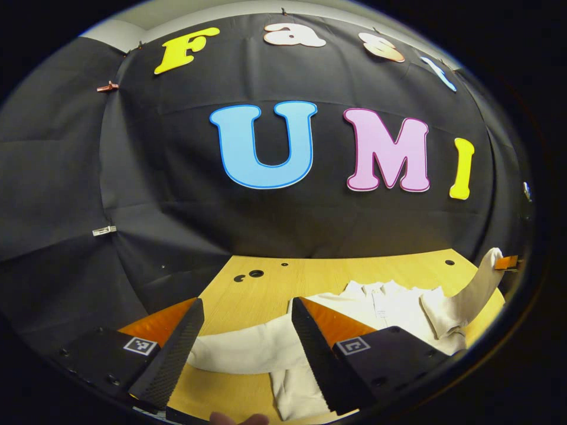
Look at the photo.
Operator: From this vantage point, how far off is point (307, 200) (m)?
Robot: 0.593
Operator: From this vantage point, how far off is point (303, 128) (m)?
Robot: 0.494
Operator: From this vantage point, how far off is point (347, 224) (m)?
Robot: 0.625
